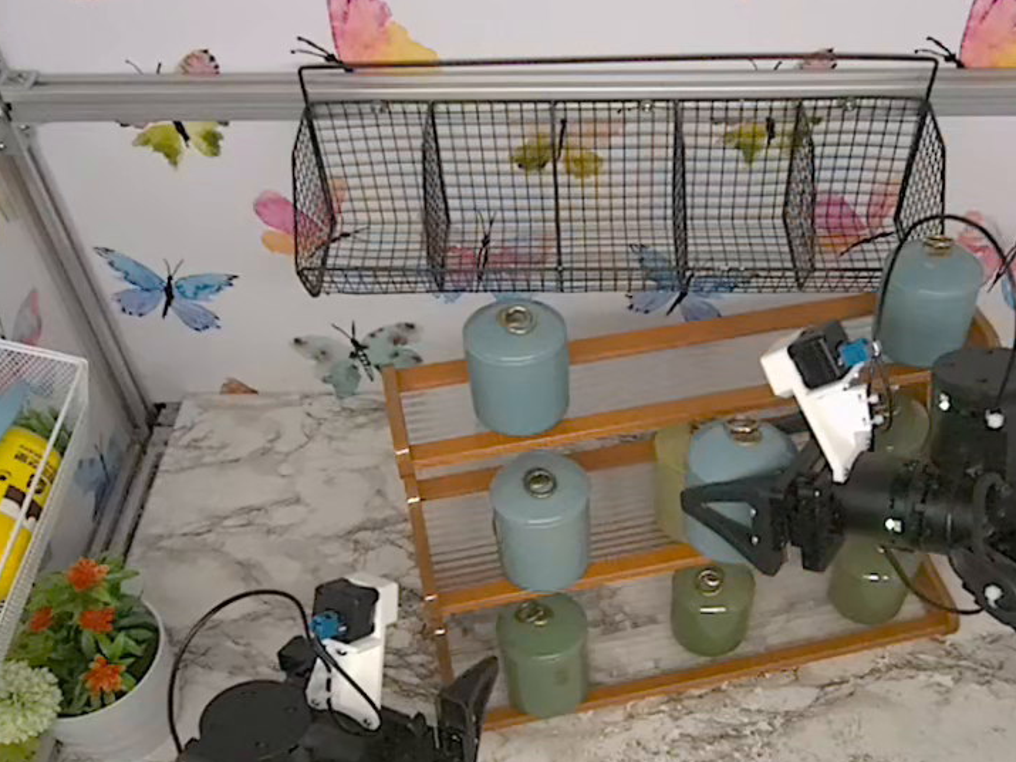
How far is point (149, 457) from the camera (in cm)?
122.2
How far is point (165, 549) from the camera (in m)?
1.116
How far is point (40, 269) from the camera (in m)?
1.083
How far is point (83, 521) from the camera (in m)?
1.191
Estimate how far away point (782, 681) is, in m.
1.017
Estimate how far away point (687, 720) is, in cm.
99.2
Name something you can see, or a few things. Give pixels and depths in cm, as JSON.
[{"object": "green canister", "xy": [543, 636], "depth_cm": 92.1}, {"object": "potted orange flower plant", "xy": [85, 671], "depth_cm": 86.4}]
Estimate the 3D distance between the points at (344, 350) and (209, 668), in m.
0.393
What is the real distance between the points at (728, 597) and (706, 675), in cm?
8.0
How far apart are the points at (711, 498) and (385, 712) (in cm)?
24.8
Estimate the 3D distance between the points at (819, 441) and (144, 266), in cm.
79.5
